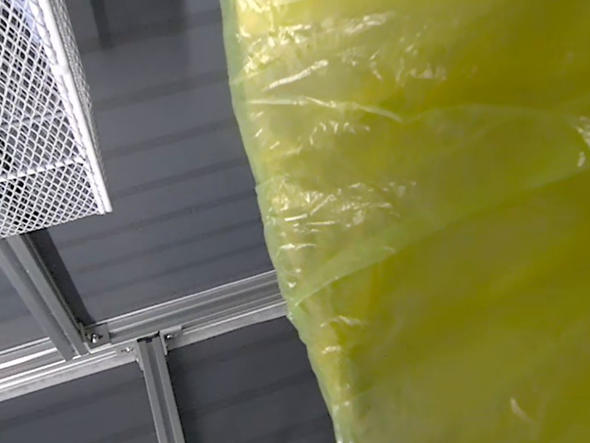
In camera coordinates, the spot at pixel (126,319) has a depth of 71.9 centimeters.
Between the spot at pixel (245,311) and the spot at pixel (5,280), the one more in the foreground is the spot at pixel (5,280).
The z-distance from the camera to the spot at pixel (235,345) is 75.0 centimeters.
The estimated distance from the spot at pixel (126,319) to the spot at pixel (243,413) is 18.1 centimeters.
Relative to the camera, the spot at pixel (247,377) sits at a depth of 73.1 centimeters.
